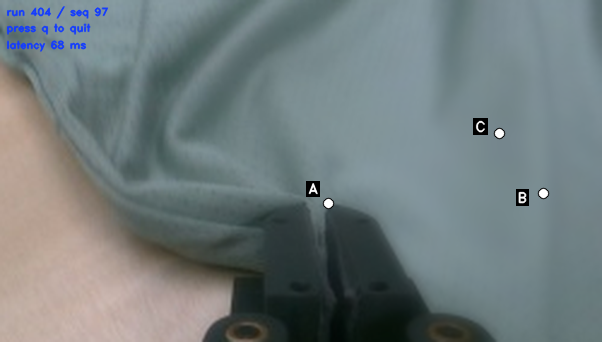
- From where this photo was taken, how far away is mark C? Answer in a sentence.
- I'd say 13.0 centimetres.
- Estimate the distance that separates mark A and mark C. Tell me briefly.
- Estimated: 4.9 centimetres.
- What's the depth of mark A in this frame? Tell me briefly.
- Estimated at 10.9 centimetres.
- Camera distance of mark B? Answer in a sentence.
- I'd say 11.8 centimetres.
